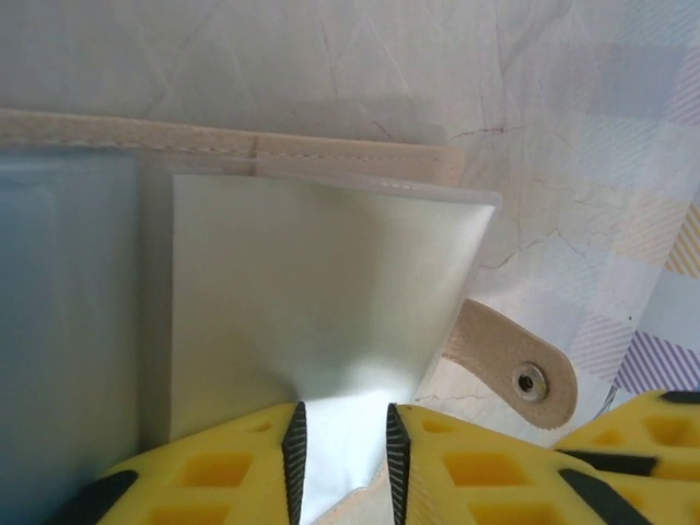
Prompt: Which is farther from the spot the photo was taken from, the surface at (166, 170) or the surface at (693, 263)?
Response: The surface at (693, 263) lies farther out.

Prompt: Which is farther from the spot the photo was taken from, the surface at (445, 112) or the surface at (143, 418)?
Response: The surface at (445, 112) lies farther out.

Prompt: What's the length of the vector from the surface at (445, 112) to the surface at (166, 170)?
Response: Around 6.9 cm.

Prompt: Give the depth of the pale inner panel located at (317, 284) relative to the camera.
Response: I'd estimate 8.1 cm.

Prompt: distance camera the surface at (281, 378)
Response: I'd estimate 8.4 cm.

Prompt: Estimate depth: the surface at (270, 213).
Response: About 7.0 cm.

